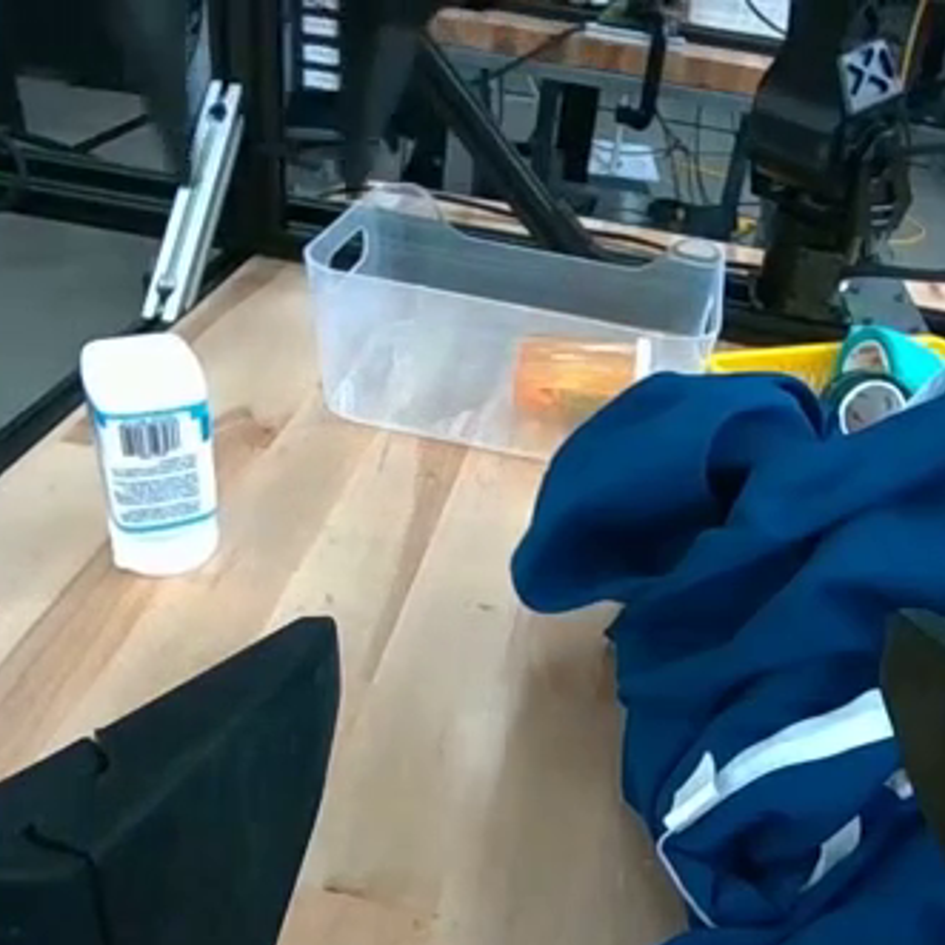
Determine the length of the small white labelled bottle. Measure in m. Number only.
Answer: 0.089
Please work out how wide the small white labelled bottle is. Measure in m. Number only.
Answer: 0.037
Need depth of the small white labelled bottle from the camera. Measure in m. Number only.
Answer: 0.323
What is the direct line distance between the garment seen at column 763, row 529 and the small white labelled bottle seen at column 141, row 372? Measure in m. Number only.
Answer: 0.225
